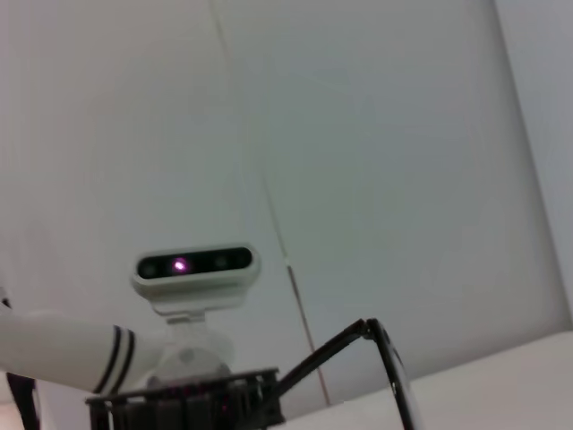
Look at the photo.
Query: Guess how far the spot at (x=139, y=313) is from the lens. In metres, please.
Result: 0.813 metres
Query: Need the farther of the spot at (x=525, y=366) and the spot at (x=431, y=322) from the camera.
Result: the spot at (x=431, y=322)
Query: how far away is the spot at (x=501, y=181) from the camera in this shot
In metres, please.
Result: 0.890 metres
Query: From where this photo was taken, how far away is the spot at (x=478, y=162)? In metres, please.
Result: 0.883 metres
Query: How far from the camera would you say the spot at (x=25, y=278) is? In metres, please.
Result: 0.775 metres
